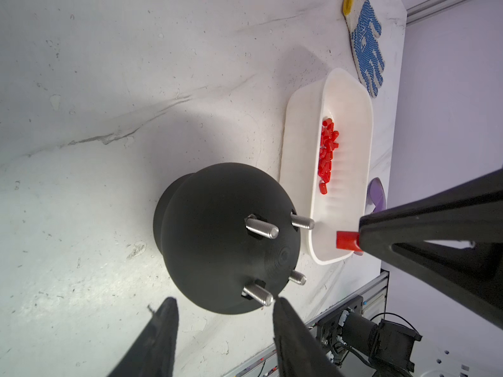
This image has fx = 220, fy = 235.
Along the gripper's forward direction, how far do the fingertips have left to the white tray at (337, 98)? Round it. Something like 31 centimetres.
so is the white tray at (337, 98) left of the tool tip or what no
